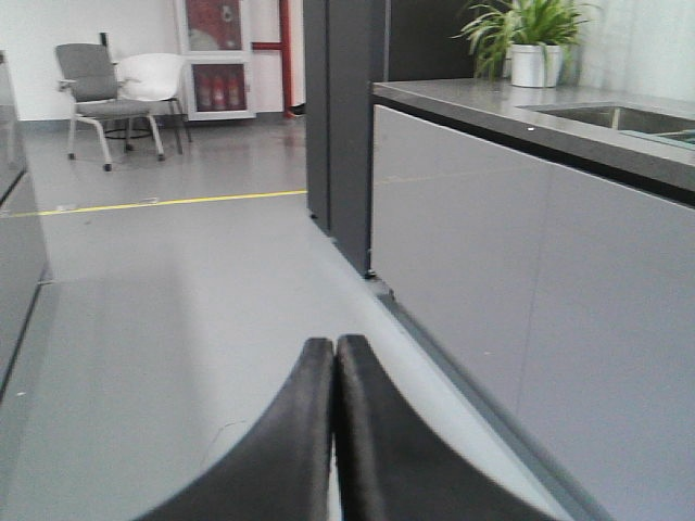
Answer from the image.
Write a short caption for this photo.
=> A gripper's view across a grey floor beside a long counter.
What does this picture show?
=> It shows an indoor space with a smooth grey floor, a long counter with a leafy plant on the right, two chairs at the back left, and dark gripper fingers at the bottom edge.
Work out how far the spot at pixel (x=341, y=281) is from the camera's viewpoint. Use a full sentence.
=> The range from the camera to the spot at pixel (x=341, y=281) is 2.28 metres.
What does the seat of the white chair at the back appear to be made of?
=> It appears to be made of plastic.
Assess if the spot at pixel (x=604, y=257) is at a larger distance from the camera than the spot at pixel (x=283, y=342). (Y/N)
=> N
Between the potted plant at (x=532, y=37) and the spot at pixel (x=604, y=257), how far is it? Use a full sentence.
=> The 3D distance between the spot at pixel (x=604, y=257) and the potted plant at (x=532, y=37) comes to 1.01 metres.
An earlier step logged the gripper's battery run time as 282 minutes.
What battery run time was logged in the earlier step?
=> The logged battery run time was 282 minutes.
